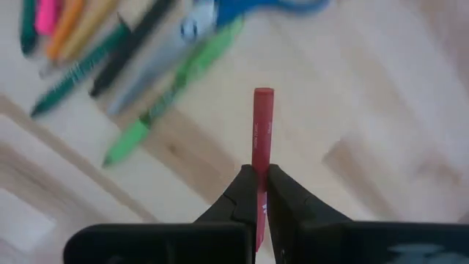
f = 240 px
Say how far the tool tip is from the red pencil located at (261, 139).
19 millimetres

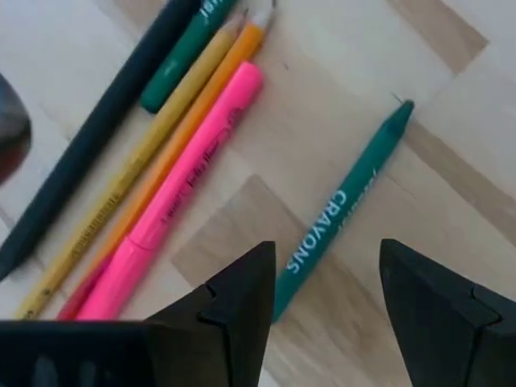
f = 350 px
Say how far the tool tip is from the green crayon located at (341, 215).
15 millimetres

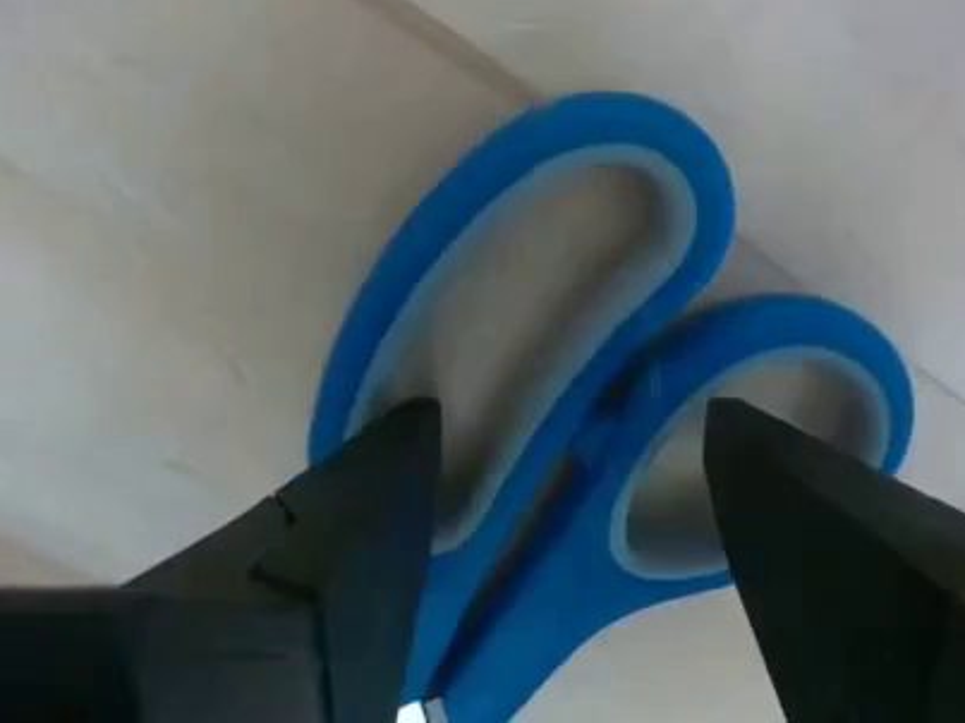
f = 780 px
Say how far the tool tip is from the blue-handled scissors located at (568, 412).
6 millimetres

